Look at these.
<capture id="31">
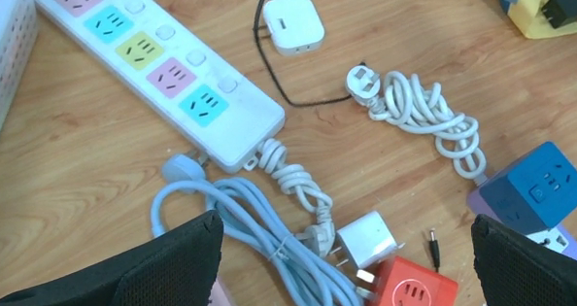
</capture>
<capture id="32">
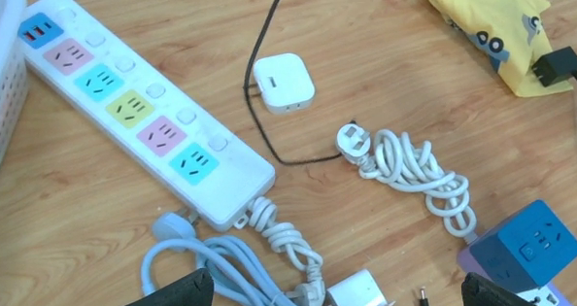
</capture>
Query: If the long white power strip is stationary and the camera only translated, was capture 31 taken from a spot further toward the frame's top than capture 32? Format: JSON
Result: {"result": "no"}
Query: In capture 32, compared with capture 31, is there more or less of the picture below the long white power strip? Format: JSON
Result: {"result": "less"}
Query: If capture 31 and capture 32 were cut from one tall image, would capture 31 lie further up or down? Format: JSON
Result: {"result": "down"}
